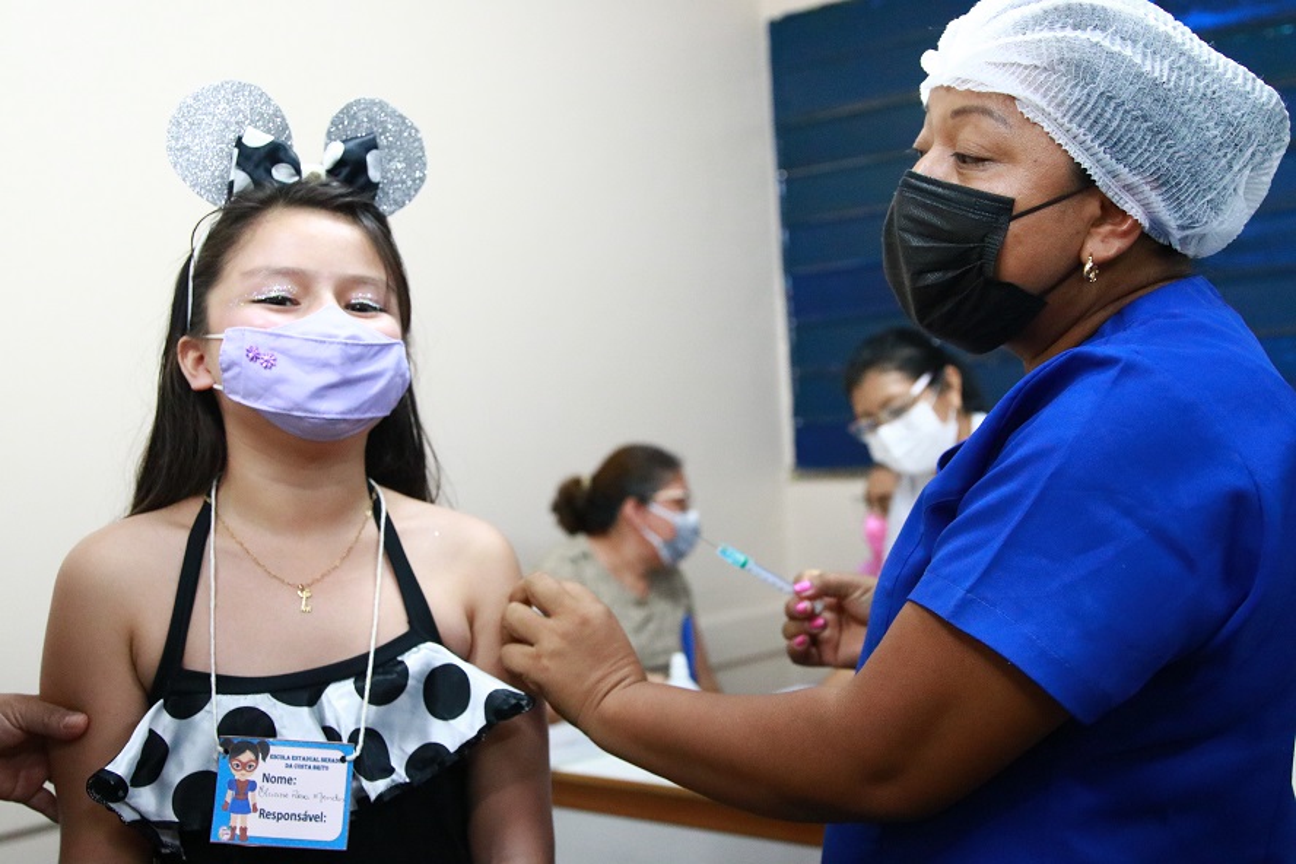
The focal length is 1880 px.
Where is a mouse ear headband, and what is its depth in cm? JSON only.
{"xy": [263, 151], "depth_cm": 141.1}
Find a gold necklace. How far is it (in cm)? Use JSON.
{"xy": [299, 585], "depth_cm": 135.7}
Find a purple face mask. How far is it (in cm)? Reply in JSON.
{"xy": [315, 374], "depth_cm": 132.6}
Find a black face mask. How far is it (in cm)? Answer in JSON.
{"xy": [956, 261], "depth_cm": 122.4}
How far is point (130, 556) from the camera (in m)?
1.32
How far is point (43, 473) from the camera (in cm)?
184.0
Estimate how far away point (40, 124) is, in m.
1.83
